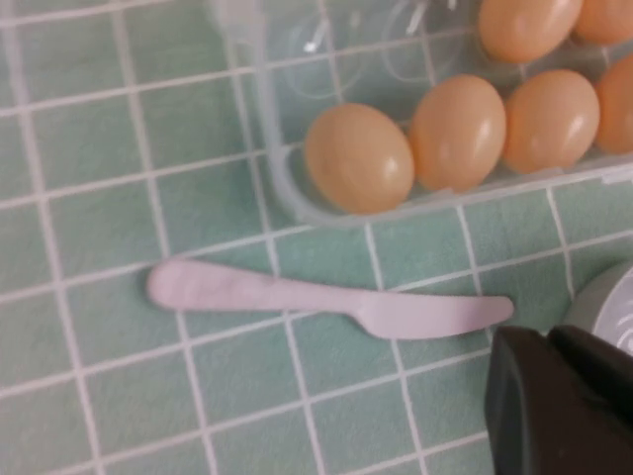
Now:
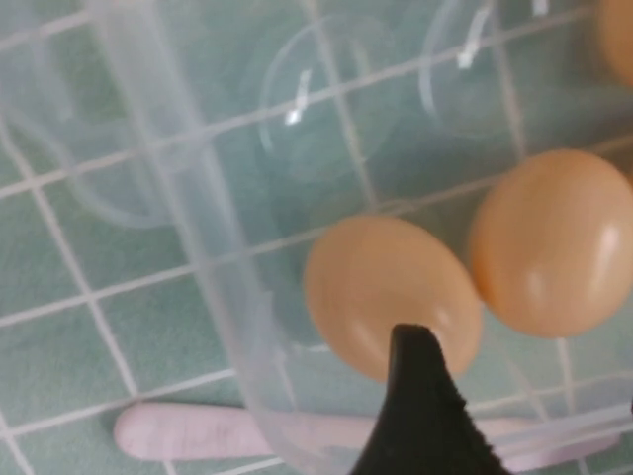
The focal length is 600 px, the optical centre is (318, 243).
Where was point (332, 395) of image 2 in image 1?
[311, 272]
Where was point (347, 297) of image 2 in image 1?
[334, 142]
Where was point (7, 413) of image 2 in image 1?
[65, 267]
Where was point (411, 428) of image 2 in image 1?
on the gripper
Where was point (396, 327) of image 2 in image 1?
on the gripper
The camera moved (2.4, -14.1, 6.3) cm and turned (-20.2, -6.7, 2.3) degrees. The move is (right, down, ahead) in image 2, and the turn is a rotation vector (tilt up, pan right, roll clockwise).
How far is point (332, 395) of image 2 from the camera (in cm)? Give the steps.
Match in image 1: (311, 272)
Lens distortion: small
Without the rotation = (311, 272) rotated by (20.2, 6.7, -2.3) degrees = (380, 53)
Parallax in y = 53 − 395 = -342 px
Pixels from centre = 53 − 243 = -190 px
Depth = (focal length × move down − pixels from centre × move ahead) ÷ parallax = (600 × (-14.1) − (-190) × 6.3) ÷ (-342) = (-8460 − (-1197)) ÷ (-342) = -7263 ÷ (-342) = 21.2 cm
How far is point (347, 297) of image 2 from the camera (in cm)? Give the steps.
Match in image 1: (334, 142)
Lens distortion: small
Without the rotation = (334, 142) rotated by (20.2, 6.7, -2.3) degrees = (403, -105)
Parallax in y = -105 − 297 = -402 px
Pixels from centre = -105 − 243 = -348 px
Depth = (focal length × move down − pixels from centre × move ahead) ÷ parallax = (600 × (-14.1) − (-348) × 6.3) ÷ (-402) = (-8460 − (-2192.4)) ÷ (-402) = -6267.6 ÷ (-402) = 15.6 cm
